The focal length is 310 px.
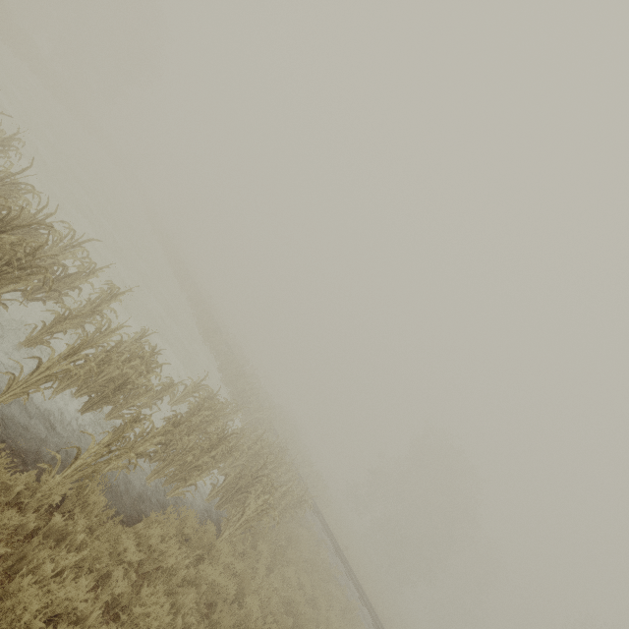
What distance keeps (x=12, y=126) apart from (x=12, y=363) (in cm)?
1676

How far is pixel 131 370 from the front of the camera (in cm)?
659

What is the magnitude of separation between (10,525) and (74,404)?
3.34 metres

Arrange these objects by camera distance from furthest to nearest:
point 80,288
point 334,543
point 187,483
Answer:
point 334,543 → point 80,288 → point 187,483

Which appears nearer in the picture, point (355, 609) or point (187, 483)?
point (187, 483)

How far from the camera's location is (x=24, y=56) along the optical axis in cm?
2430

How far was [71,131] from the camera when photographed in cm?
3089

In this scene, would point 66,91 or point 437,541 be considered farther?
point 437,541

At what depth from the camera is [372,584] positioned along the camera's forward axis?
1085 inches

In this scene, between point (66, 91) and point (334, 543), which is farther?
point (66, 91)

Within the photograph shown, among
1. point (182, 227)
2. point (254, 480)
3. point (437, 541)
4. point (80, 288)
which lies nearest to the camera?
point (80, 288)

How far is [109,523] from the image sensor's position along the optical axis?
4863 mm

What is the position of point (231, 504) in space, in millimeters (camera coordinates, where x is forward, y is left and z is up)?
(9523, 2515, -5759)

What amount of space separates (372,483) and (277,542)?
114ft

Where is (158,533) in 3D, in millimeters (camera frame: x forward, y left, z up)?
(5469, 2709, -3802)

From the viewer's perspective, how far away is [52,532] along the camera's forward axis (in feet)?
13.4
